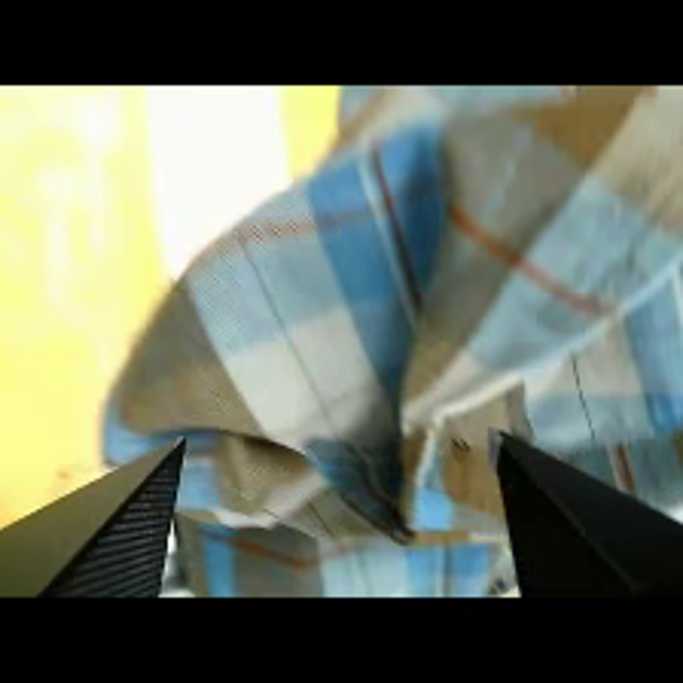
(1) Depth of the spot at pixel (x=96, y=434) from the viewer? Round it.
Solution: 32 cm.
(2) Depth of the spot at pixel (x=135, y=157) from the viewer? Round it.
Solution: 30 cm.
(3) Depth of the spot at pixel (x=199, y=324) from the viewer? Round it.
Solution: 29 cm.
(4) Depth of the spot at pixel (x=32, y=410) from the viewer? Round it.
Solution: 31 cm.
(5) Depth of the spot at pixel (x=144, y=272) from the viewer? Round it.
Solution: 31 cm.
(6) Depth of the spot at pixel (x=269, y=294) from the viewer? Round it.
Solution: 29 cm.
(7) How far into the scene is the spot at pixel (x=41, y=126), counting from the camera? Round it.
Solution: 28 cm.
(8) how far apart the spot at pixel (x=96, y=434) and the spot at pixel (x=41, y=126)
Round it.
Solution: 13 cm.
